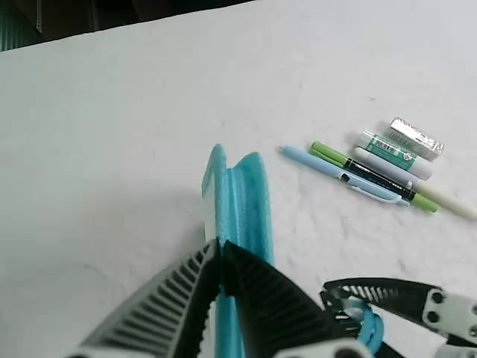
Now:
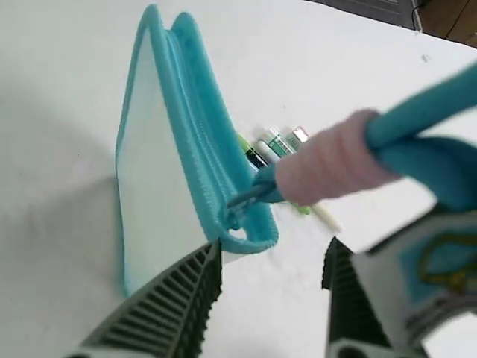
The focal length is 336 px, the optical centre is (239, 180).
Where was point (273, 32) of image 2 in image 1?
[342, 22]
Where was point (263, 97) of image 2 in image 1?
[348, 97]
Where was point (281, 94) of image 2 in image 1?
[367, 87]
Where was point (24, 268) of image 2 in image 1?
hidden
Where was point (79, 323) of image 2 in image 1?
out of view
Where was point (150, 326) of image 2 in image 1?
on the gripper
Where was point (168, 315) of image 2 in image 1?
on the gripper
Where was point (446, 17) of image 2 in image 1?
out of view
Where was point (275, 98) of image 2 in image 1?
[362, 94]
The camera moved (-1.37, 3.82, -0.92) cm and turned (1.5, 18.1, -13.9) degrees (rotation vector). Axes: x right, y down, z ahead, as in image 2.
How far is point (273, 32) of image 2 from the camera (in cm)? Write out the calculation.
Match in image 1: (342, 22)
Lens distortion: small
Without the rotation = (342, 22) rotated by (-1.5, -18.1, 13.9) degrees = (264, 56)
Shift in y = 56 - 32 = 24 px
Pixels from centre = 56 - 180 = -124 px
Depth = (focal length * move down - pixels from centre * move ahead) / shift = (336 * 3.82 - (-124) * (-0.92)) / 24 = (1283.52 - 114.08) / 24 = 1169.44 / 24 = 48.7 cm
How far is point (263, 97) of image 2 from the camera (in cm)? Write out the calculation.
Match in image 1: (348, 97)
Lens distortion: small
Without the rotation = (348, 97) rotated by (-1.5, -18.1, 13.9) degrees = (253, 125)
Shift in y = 125 - 97 = 28 px
Pixels from centre = 125 - 180 = -55 px
Depth = (focal length * move down - pixels from centre * move ahead) / shift = (336 * 3.82 - (-55) * (-0.92)) / 28 = (1283.52 - 50.6) / 28 = 1232.92 / 28 = 44.0 cm
